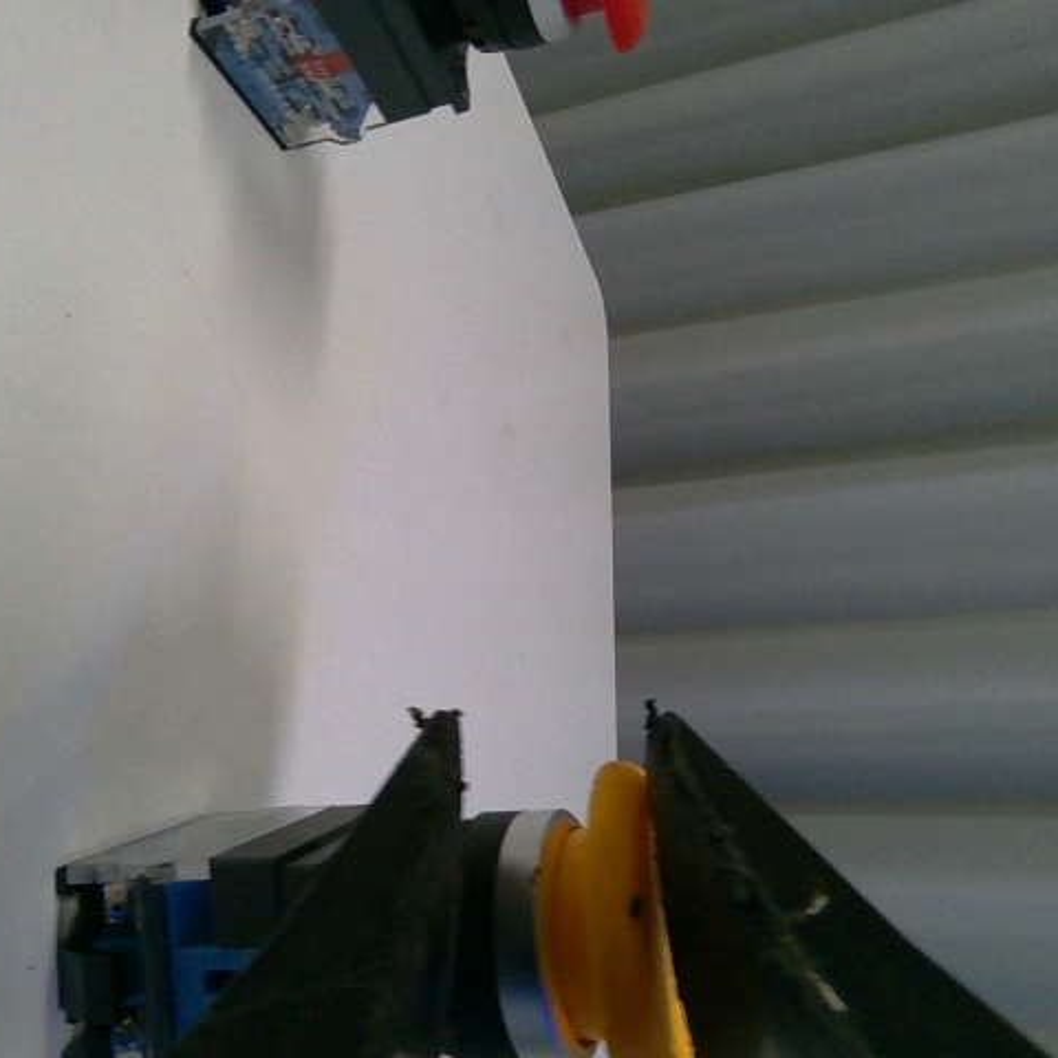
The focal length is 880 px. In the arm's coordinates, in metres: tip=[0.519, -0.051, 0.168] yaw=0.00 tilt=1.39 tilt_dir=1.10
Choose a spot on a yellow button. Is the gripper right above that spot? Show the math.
Yellow button: at (607, 918)
Where the gripper would land: (64, 785)
Gap right in the picture ≈ -0.003 m
Gap up in the picture ≈ -0.020 m
Picture right, in the arm's axes = (cos(yaw), sin(yaw)) = (cos(0.00), sin(0.00)) = (1.000, 0.000)
Picture up, in the arm's axes = (-sin(yaw), cos(yaw)) = (0.000, 1.000)
Move = gap right × picture right + gap up × picture up = -0.003 × (1.000, 0.000) + (-0.020) × (0.000, 1.000) = (-0.003, -0.020) m
Goal = tip + move = (0.519, -0.051) + (-0.003, -0.020) = (0.516, -0.071) m
Length of the move = √((-0.003)² + (-0.020)²) = 0.02022 m
Lined up (within 0.02 m)? 0.02022 ≥ 0.02, so no
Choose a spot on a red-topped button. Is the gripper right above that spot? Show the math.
Red-topped button: at (397, 56)
Where the gripper would land: (64, 785)
Gap right in the picture ≈ -0.016 m, ignoring height (the point only appears right of the landing spot because of the viewpoint)
Gap up in the picture ≈ 0.122 m
Picture right, in the arm's axes = (cos(yaw), sin(yaw)) = (cos(0.00), sin(0.00)) = (1.000, 0.000)
Picture up, in the arm's axes = (-sin(yaw), cos(yaw)) = (0.000, 1.000)
Move = gap right × picture right + gap up × picture up = -0.016 × (1.000, 0.000) + 0.122 × (0.000, 1.000) = (-0.016, 0.122) m
Goal = tip + move = (0.519, -0.051) + (-0.016, 0.122) = (0.503, 0.071) m
Length of the move = √((-0.016)² + 0.122²) = 0.123 m
Lined up (within 0.02 m)? 0.123 ≥ 0.02, so no
